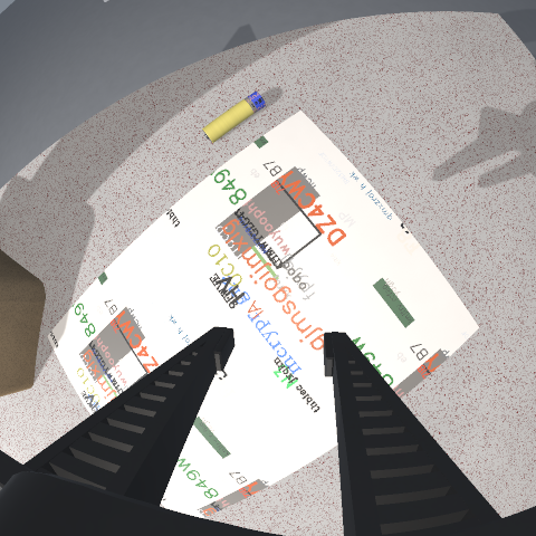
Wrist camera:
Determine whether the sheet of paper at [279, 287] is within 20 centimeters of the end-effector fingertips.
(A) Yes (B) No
A
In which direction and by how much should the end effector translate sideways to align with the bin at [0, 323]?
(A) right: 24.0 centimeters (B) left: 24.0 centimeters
B
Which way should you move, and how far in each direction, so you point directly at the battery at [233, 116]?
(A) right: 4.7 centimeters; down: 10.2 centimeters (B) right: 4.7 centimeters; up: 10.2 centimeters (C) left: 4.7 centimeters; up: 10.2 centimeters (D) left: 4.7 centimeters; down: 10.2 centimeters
C
